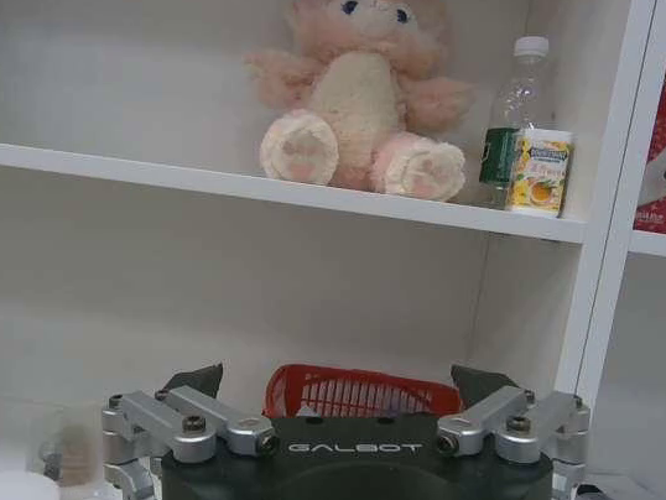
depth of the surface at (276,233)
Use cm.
64.8 cm

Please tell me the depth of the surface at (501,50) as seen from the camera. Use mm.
628 mm

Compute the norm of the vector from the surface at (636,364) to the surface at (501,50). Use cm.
46.0 cm

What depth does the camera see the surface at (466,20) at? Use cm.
62.5 cm

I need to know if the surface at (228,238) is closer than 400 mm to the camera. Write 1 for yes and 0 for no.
0

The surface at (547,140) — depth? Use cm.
44.7 cm

